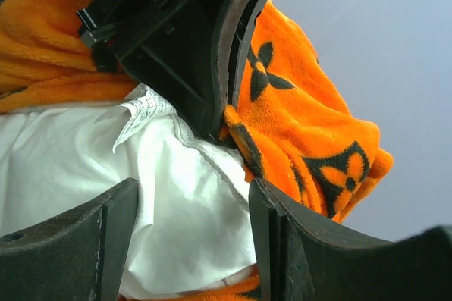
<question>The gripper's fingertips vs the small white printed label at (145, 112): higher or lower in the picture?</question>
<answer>Lower</answer>
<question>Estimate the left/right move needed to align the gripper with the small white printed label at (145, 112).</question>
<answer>Left 2.5 cm</answer>
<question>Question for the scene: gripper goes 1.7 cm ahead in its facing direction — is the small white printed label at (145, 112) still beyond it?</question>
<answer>Yes</answer>
